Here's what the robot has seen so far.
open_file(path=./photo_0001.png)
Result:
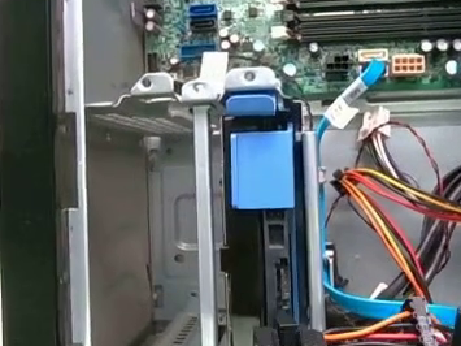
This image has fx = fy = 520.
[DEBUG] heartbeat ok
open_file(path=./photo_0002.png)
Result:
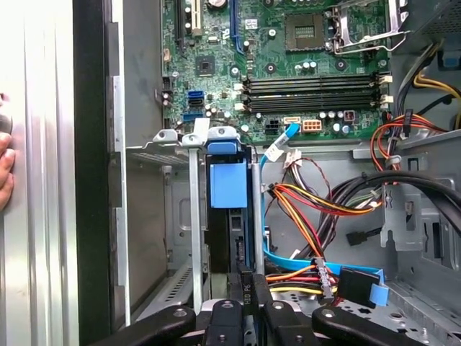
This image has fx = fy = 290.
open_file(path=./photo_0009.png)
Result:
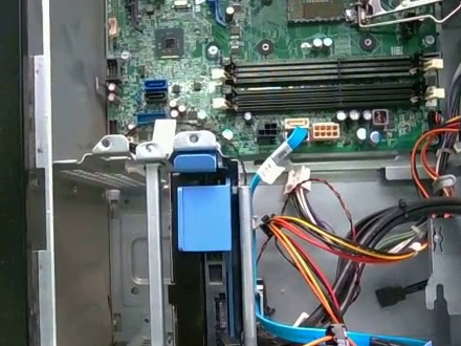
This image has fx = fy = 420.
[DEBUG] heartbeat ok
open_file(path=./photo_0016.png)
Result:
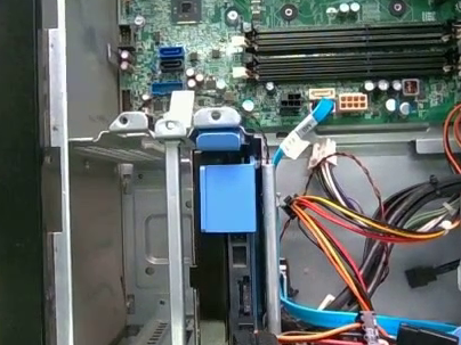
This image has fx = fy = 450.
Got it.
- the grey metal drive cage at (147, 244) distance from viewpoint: 33.0 centimeters
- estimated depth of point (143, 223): 33.1 centimeters
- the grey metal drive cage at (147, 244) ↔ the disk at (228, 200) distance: 17.2 centimeters
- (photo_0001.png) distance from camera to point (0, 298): 17.1 centimeters
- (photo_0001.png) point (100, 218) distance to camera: 24.7 centimeters
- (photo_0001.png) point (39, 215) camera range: 16.9 centimeters
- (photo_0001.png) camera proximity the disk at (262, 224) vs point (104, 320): the disk at (262, 224)
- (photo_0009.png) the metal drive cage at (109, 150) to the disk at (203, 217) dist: 4.7 centimeters
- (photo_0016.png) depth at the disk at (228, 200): 17.4 centimeters
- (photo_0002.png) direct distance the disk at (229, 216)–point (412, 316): 16.5 centimeters
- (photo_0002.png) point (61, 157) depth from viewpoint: 34.3 centimeters
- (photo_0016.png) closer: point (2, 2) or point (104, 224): point (2, 2)
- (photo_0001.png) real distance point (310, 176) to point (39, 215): 9.2 centimeters
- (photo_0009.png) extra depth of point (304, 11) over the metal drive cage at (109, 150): 15.2 centimeters
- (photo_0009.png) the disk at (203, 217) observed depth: 16.5 centimeters
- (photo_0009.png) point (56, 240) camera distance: 21.3 centimeters
